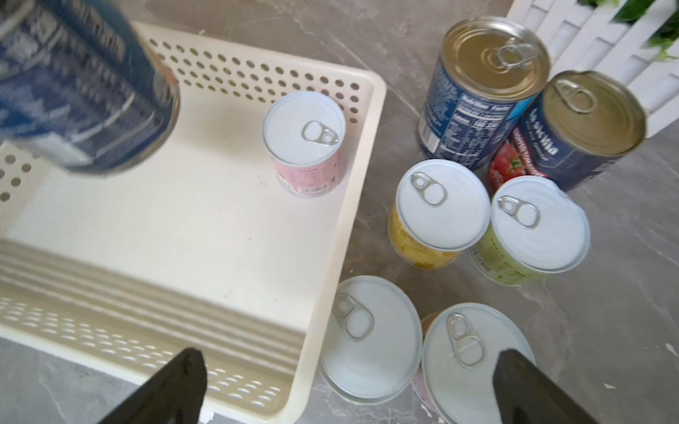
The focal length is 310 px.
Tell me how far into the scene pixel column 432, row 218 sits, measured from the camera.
around 24.6 centimeters
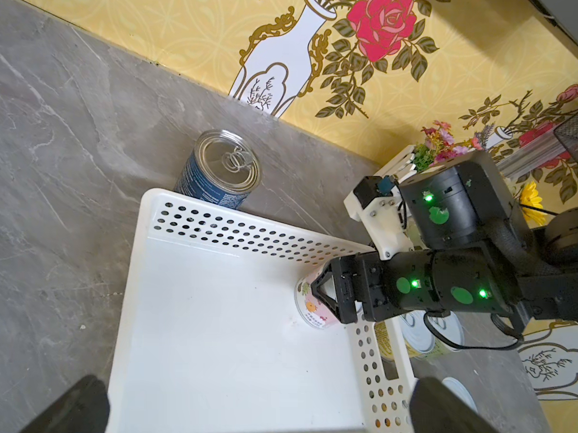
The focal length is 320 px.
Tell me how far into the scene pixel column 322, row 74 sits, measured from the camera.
around 63.4 centimeters
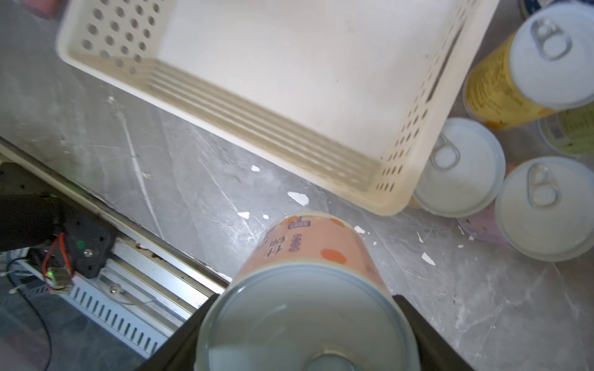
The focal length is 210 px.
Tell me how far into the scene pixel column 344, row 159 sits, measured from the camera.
around 24.0 centimeters
